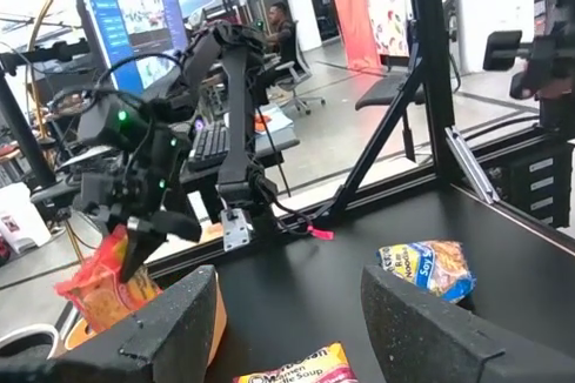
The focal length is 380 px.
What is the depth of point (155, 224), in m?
0.46
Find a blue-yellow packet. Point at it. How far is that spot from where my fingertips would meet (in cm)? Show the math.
Where the fingertips would meet: at (290, 281), depth ≈ 11.0 cm
Blue-yellow packet: at (428, 263), depth ≈ 47.3 cm
Forward = object depth - fingertip depth = 47.3 - 11.0 = 36.3 cm
Right of the fingertips ≈ 20.6 cm
Down from the fingertips ≈ 4.2 cm
Straight-line distance = sqrt(forward^2 + right^2 + down^2) = sqrt(36.3^2 + 20.6^2 + 4.2^2) = 41.9 cm
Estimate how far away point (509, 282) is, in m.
0.46
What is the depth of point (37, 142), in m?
1.11
